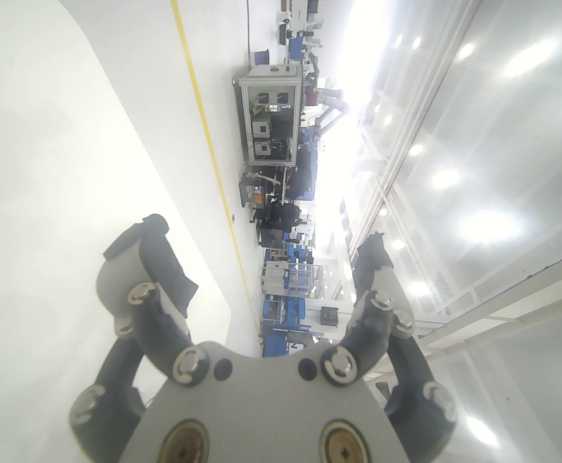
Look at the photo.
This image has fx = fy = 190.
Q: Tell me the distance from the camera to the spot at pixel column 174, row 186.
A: 1.5 meters.
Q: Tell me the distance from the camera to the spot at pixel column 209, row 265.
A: 2.2 meters.
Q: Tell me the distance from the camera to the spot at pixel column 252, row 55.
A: 3.3 meters.
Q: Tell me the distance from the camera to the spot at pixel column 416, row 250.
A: 5.1 meters.
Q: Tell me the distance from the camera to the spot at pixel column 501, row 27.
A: 3.5 meters.
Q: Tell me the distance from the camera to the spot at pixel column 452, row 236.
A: 4.3 meters.
